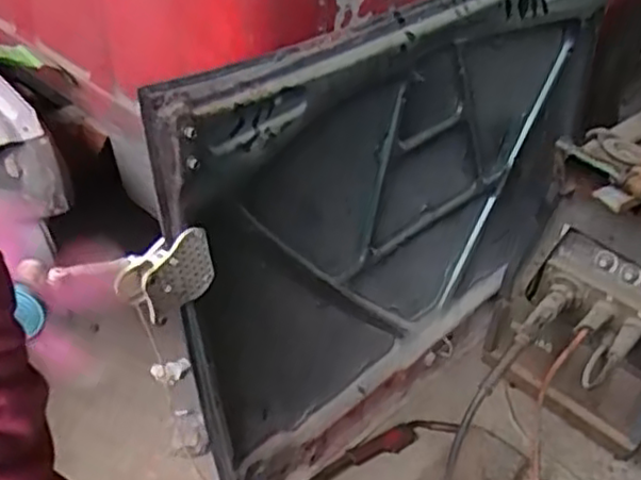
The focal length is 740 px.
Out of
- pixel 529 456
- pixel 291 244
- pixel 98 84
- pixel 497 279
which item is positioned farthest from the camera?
pixel 497 279

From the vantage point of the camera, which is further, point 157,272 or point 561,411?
point 561,411

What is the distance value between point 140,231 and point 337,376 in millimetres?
506

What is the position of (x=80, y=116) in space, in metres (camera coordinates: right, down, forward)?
(-0.480, -0.245, 1.503)

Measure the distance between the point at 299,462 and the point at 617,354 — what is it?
654 mm

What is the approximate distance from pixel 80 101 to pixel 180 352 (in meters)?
0.559

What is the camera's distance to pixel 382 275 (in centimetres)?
151.4

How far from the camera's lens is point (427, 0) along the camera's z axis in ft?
3.948

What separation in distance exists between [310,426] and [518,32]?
879 millimetres

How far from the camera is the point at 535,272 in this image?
147.1 centimetres

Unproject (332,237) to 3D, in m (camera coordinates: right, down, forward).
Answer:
(0.023, -0.003, 1.326)

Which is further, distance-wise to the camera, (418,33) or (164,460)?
(164,460)

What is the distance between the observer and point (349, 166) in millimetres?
1282

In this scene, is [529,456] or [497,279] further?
[497,279]

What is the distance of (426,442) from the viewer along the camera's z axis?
158.0 cm

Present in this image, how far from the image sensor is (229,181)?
1.052 m

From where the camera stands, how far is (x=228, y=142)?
3.350 ft

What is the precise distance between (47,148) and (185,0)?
33.6cm

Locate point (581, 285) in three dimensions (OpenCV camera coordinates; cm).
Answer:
(51.0, 9.0, 142.4)

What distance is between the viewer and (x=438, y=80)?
1.345 m

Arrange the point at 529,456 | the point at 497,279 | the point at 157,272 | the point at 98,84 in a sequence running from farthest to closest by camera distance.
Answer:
1. the point at 497,279
2. the point at 529,456
3. the point at 98,84
4. the point at 157,272

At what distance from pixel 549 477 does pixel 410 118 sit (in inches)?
32.31

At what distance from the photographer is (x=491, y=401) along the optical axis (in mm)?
1663
